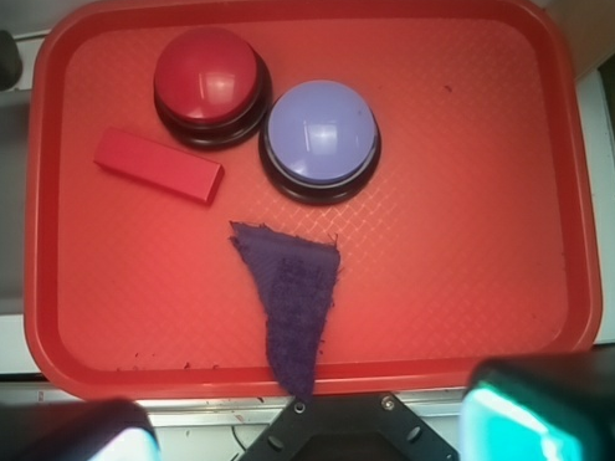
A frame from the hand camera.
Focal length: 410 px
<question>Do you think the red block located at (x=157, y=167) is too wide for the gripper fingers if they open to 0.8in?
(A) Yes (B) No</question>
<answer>(A)</answer>
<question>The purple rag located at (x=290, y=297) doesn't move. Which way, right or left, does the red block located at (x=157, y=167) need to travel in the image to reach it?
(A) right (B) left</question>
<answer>(A)</answer>
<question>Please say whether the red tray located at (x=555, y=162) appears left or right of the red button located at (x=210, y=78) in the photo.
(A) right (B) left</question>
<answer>(A)</answer>
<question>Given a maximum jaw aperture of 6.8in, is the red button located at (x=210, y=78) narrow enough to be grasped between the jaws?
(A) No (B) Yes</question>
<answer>(B)</answer>
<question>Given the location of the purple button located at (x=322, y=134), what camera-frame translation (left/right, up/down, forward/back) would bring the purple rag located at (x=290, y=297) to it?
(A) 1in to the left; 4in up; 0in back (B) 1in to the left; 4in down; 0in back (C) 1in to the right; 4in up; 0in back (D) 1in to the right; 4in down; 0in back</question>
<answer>(C)</answer>
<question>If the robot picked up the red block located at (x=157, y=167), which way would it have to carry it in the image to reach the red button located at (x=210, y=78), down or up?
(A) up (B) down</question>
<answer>(A)</answer>
